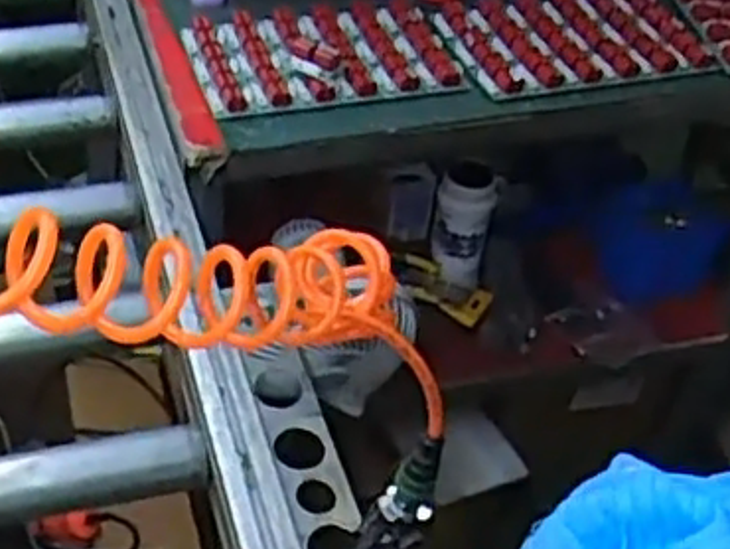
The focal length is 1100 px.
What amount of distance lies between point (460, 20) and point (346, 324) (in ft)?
1.909

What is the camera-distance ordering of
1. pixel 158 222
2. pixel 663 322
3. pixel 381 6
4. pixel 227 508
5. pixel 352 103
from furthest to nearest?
pixel 663 322 → pixel 381 6 → pixel 352 103 → pixel 158 222 → pixel 227 508

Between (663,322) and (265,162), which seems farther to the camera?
(663,322)

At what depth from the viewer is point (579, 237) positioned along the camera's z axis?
1.556 metres

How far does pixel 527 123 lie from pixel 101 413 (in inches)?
24.54

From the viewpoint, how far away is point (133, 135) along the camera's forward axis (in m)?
1.067

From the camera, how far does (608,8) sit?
1.206 m

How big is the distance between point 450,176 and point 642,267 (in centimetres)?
37.8

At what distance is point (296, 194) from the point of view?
1347 millimetres

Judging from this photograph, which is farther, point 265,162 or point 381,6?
point 381,6

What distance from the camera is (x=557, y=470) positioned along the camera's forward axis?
1520mm

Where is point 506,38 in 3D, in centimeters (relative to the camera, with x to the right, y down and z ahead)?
(14.7, -24.8, 116.2)

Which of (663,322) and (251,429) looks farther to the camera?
(663,322)

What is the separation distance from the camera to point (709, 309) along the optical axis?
57.98 inches

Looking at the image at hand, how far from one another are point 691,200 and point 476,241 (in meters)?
0.391

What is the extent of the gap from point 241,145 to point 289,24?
18.0cm

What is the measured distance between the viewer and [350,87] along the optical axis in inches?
42.45

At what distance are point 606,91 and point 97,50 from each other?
54.8 centimetres

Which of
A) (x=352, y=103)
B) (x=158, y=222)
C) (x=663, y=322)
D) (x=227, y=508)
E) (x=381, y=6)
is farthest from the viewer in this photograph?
(x=663, y=322)

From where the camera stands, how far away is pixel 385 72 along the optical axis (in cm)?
110.5

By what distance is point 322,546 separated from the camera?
795 mm

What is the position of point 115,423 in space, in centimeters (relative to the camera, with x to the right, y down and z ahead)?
(-31.1, 18.5, 135.7)

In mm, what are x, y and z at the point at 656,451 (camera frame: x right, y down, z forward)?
(399, 242, 1600)
